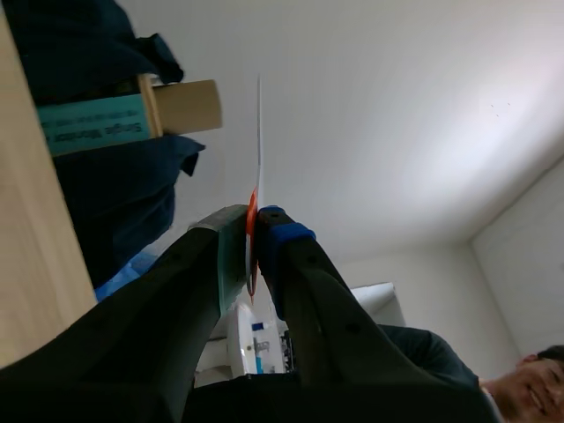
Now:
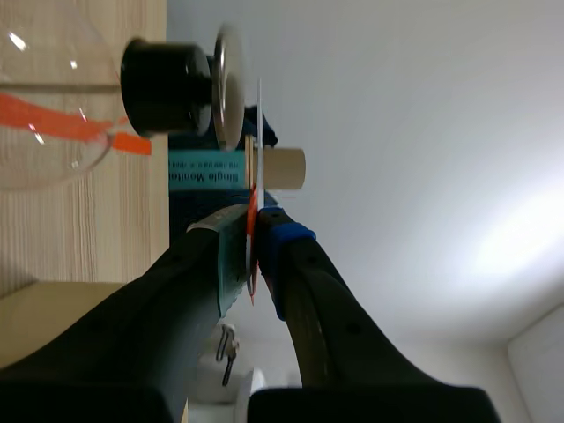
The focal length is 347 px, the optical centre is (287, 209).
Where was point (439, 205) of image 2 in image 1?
[391, 117]
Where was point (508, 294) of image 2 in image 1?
[467, 195]
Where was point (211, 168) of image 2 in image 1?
[105, 121]
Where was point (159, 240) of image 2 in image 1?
[51, 218]
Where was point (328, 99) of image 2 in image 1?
[250, 13]
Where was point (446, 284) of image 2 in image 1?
[408, 194]
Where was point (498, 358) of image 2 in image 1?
[463, 253]
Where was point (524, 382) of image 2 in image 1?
[486, 270]
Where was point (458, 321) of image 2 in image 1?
[424, 226]
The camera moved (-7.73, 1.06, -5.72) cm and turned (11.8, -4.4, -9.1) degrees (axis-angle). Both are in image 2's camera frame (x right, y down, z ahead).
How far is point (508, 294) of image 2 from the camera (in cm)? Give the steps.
Match in image 1: (467, 195)
Lens distortion: small
With the camera's turn undone = (467, 195) rotated by (-11.8, 4.4, 9.1) degrees = (501, 301)
Disparity in x = 501 − 508 = -7 px, too small to triangulate
Estimated depth ≈ 180.5 cm
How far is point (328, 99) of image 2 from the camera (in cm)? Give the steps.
Match in image 1: (250, 13)
Lens distortion: small
With the camera's turn undone = (250, 13) rotated by (-11.8, 4.4, 9.1) degrees = (302, 98)
Disparity in x = 302 − 328 = -26 px
Pixels from centre = 302 − 287 = 15 px
Depth = (focal length × move right − pixels from centre × move ahead) / disparity = (347 × (-7.73) − 15 × (-5.72)) / (-26) = (-2682.31 − (-85.8)) / (-26) = -2596.51 / (-26) = 99.9 cm
